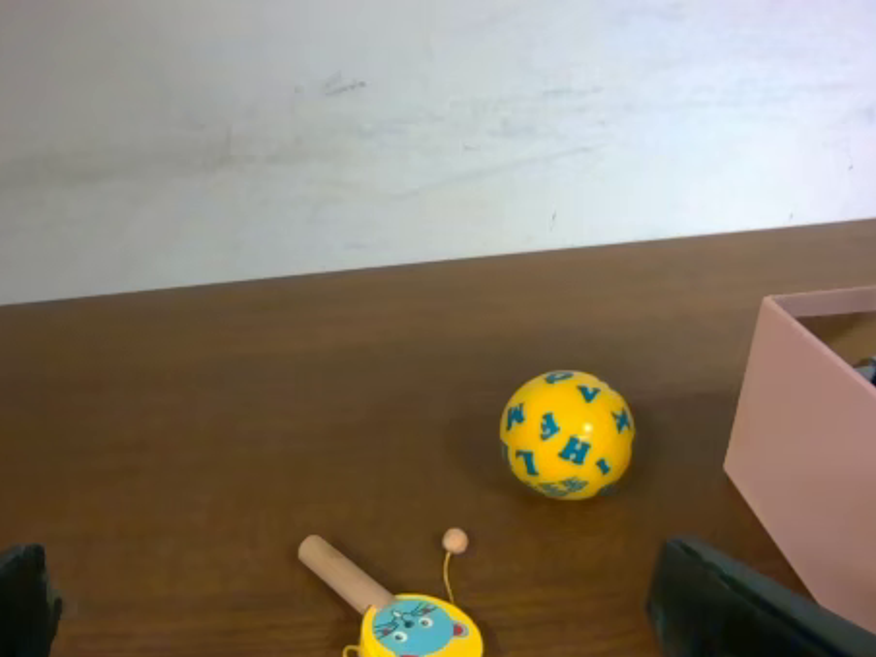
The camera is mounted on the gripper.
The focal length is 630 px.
Is it a move to the right to line the TCP up with the yellow ball at (564, 429)? -> Yep
sideways + vertical offset from gripper axis to the yellow rattle drum at (419, 650) -> The sideways and vertical offset from the gripper's axis to the yellow rattle drum at (419, 650) is 2.4 centimetres right and 14.6 centimetres down.
would 30 centimetres of forward travel leave the gripper short of the yellow ball at (564, 429) -> Nope
How far forward must the end effector still travel before its fingertips come level with the yellow rattle drum at (419, 650)? -> The gripper's remaining advance to be level with the yellow rattle drum at (419, 650) is 10.2 centimetres.
